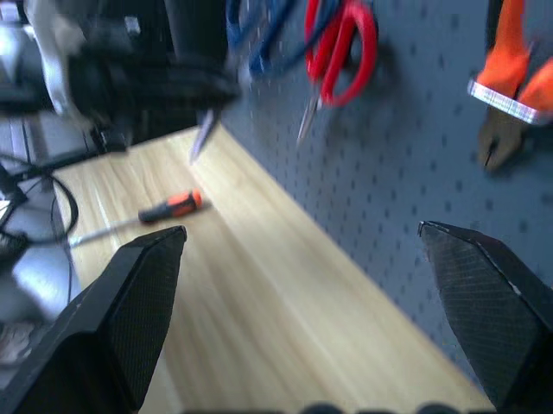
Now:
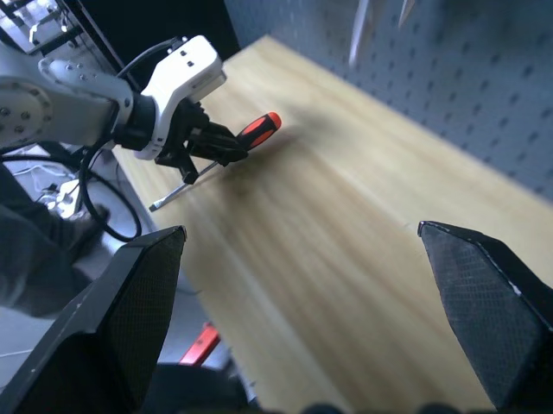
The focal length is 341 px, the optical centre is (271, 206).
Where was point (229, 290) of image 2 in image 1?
hidden
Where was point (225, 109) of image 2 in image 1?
[161, 172]
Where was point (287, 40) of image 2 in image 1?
[231, 129]
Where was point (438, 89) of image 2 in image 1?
[325, 196]
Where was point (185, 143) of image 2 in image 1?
moved
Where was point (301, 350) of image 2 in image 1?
[169, 394]
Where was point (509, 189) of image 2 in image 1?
[365, 283]
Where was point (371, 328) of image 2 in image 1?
[232, 381]
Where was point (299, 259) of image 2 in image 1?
[189, 313]
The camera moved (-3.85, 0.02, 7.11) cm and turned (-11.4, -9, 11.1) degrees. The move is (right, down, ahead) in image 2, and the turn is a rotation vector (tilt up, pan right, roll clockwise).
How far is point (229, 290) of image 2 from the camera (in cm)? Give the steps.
Same point in image 1: hidden, so can't triangulate
Depth ≈ 32.3 cm
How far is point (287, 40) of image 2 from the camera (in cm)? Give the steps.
Same point in image 1: (231, 129)
Lens distortion: small
Corrected for the turn = (231, 129) rotated by (11.4, 9, -11.1) degrees = (262, 59)
Disparity in x = 262 - 287 = -25 px
Pixels from centre = 262 - 271 = -9 px
Depth = (focal length × move right - pixels from centre × move ahead) / disparity = (341 × (-3.85) - (-9) × 7.11) / (-25) = (-1312.85 - (-63.99)) / (-25) = -1248.86 / (-25) = 50.0 cm
